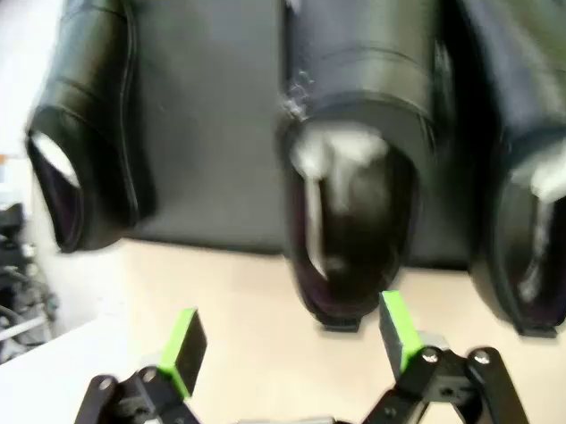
From the look of it, the point at <65, 21> is 0.19 meters from the camera.
In camera coordinates, the point at <367, 378> has a depth of 0.31 meters.
The distance from the point at <367, 378> to the point at <303, 116> is 0.30 meters.
The point at <93, 101> and the point at <199, 387> differ in depth, and the closer of them is the point at <93, 101>.
The point at <303, 116> appears at a camera distance of 0.13 meters.
